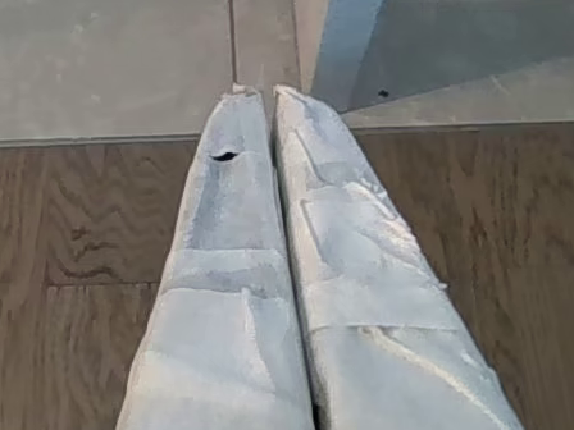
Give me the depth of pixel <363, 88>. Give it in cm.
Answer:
79.1
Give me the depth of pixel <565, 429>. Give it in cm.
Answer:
71.0
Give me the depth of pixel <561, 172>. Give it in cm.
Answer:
78.0
